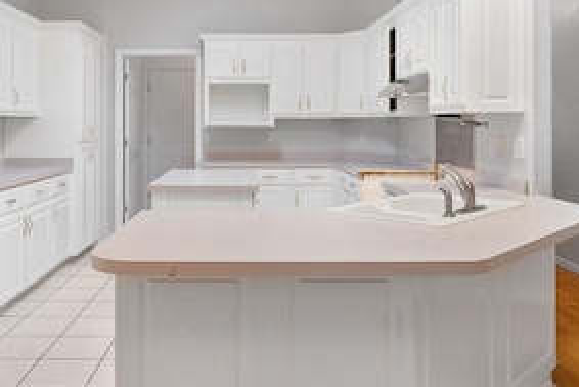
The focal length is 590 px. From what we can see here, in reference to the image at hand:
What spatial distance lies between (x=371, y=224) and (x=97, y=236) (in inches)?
167

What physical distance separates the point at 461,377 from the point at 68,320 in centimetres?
257

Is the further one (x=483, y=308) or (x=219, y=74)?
(x=219, y=74)

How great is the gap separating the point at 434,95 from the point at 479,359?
1780 millimetres

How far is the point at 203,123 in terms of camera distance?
604 cm

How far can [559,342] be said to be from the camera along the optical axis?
354 centimetres

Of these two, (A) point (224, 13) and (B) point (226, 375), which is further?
(A) point (224, 13)

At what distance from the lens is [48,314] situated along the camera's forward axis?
391 cm

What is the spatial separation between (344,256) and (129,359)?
0.73 m

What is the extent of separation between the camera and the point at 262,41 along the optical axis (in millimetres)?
5810

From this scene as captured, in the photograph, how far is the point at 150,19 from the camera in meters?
6.00

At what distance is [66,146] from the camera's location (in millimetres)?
5064

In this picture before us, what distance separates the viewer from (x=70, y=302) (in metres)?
4.18

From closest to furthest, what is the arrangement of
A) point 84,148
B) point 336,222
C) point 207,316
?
point 207,316
point 336,222
point 84,148

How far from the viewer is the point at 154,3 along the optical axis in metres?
5.98

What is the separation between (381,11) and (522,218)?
414 centimetres

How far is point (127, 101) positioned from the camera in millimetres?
6286

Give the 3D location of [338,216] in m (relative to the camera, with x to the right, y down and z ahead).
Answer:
(0.18, 0.08, 2.34)

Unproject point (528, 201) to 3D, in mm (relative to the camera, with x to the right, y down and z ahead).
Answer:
(1085, 20, 2839)

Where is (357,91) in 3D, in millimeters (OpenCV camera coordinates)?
(649, -1025, 5823)

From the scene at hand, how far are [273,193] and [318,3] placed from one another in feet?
6.94

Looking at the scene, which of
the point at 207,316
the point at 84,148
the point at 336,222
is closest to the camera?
the point at 207,316

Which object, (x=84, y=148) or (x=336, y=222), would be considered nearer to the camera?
(x=336, y=222)
